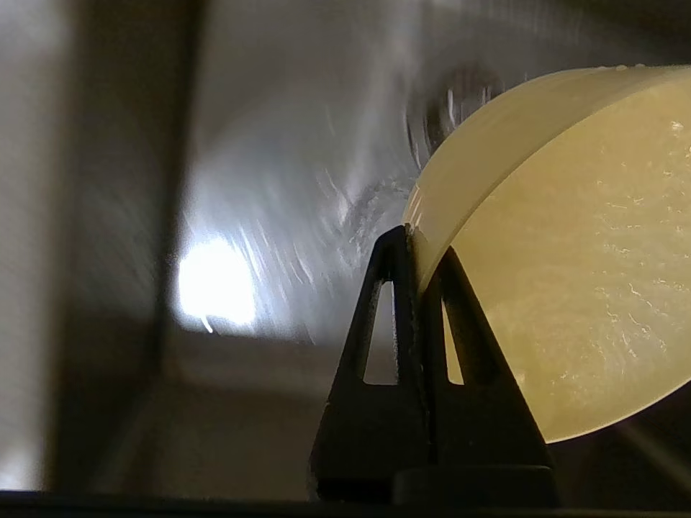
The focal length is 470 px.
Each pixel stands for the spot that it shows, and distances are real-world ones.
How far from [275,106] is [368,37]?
0.102 metres

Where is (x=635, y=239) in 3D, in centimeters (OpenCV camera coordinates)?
(10.1, -0.7, 15.9)

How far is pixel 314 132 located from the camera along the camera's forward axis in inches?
16.55

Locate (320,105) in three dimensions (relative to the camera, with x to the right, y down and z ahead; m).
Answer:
(-0.021, -0.135, 0.417)

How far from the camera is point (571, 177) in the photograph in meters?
0.156

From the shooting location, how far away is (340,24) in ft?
1.343

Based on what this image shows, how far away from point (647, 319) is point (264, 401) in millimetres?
343

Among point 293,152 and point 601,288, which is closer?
point 601,288

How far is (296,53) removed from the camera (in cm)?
40.7

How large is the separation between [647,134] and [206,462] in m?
0.335

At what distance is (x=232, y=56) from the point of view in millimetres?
398

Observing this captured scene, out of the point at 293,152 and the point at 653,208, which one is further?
the point at 293,152

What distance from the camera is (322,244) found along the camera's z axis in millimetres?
437

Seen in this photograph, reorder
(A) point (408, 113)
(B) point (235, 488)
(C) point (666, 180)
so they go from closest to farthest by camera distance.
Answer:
(C) point (666, 180) < (B) point (235, 488) < (A) point (408, 113)

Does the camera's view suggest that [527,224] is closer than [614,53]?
Yes

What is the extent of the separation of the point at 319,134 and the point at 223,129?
3.24 inches

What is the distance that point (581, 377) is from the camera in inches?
6.48

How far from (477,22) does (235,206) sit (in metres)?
0.274

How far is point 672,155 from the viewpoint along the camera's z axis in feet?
0.462

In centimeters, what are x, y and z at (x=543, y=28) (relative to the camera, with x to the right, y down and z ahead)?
(18.4, -21.4, 43.2)

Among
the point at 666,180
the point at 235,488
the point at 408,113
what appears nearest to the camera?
the point at 666,180

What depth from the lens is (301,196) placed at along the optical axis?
42.7 cm

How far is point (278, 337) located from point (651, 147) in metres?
0.353
